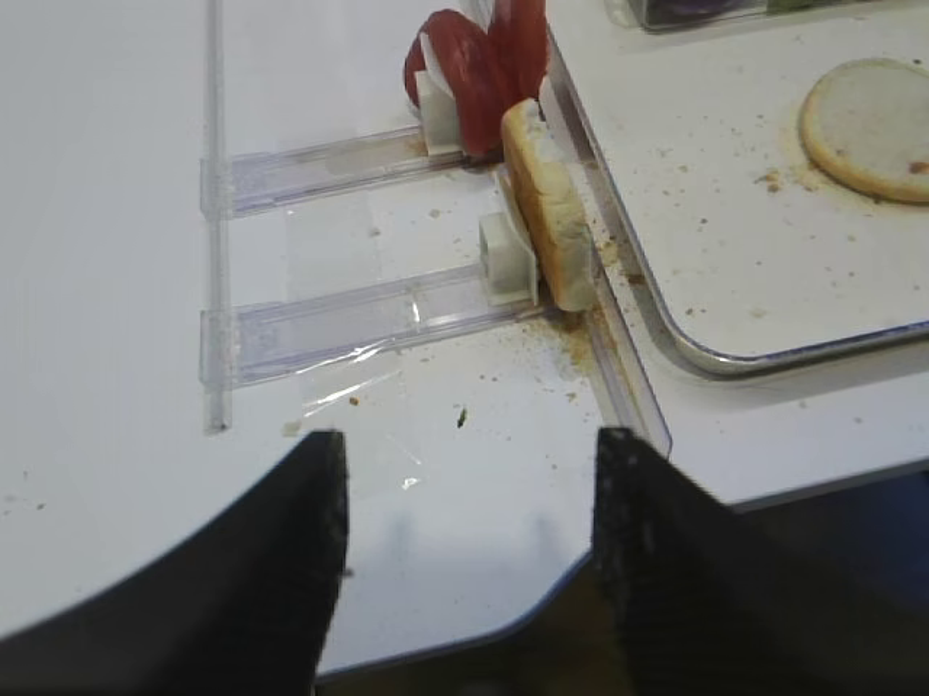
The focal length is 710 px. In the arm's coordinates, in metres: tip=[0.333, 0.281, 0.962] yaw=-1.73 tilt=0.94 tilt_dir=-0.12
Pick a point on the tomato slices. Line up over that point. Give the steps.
Tomato slices: at (486, 60)
Spot straight below the gripper: (492, 632)
Error right in the image ≈ 0.006 m
Error up in the image ≈ 0.246 m
Image right, in the arm's axes = (cos(yaw), sin(yaw)) = (cos(-1.73), sin(-1.73)) = (-0.159, -0.987)
Image up, in the arm's axes = (-sin(yaw), cos(yaw)) = (0.987, -0.159)
Move = error right × image right + error up × image up = 0.006 × (-0.159, -0.987) + 0.246 × (0.987, -0.159) = (0.242, -0.045) m
Target = tip + move = (0.333, 0.281) + (0.242, -0.045) = (0.575, 0.236) m
Length of the move = √(0.242² + (-0.045)²) = 0.246 m
Lined up to begin with (within 0.02 m)? 0.246 ≥ 0.02, so no
